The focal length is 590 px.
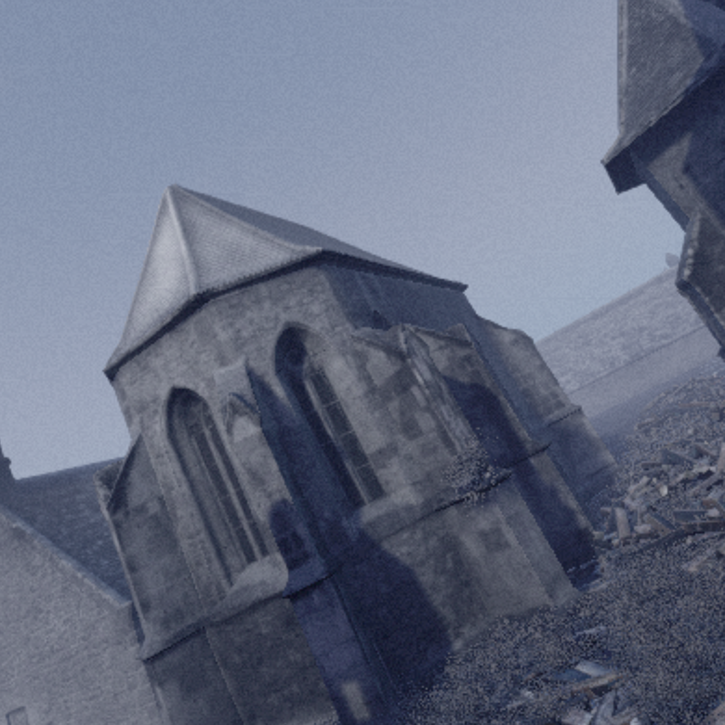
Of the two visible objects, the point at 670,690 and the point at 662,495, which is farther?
the point at 662,495

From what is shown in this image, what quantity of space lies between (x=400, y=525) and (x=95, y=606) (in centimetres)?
1086

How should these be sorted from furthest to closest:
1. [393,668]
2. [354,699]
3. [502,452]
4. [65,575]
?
[65,575] > [502,452] > [393,668] > [354,699]

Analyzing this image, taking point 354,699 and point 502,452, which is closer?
point 354,699

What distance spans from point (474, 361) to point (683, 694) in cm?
789

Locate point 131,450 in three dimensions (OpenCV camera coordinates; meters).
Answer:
(-4.60, 1.71, 11.59)

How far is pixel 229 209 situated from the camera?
15.4m

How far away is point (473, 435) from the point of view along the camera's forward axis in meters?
11.0

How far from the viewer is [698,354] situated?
5837 cm

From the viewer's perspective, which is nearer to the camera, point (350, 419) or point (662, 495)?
point (350, 419)

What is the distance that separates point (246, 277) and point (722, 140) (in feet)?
33.5

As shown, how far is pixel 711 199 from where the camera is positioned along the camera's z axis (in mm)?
13575

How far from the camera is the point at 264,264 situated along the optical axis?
12.1m

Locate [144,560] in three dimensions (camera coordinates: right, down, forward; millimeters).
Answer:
(-4051, 3567, 11063)

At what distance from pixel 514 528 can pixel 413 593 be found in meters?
1.98

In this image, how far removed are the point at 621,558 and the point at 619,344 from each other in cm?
5572

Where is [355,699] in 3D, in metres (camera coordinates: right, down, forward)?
(-0.18, 4.55, 8.98)

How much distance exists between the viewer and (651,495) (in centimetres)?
1394

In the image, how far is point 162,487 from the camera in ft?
38.1

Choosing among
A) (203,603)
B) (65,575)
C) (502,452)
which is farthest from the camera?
(65,575)

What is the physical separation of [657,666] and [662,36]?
12978 millimetres

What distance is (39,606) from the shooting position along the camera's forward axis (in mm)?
18320

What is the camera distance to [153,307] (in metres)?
12.4
